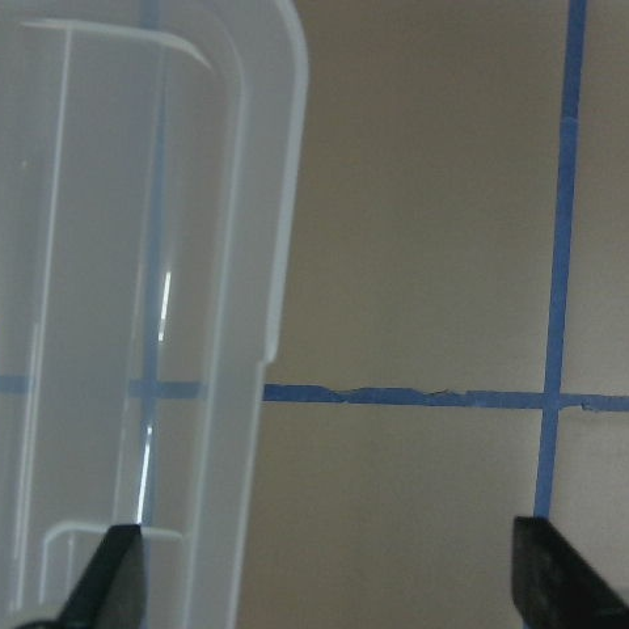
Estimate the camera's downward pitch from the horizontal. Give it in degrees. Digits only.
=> 82
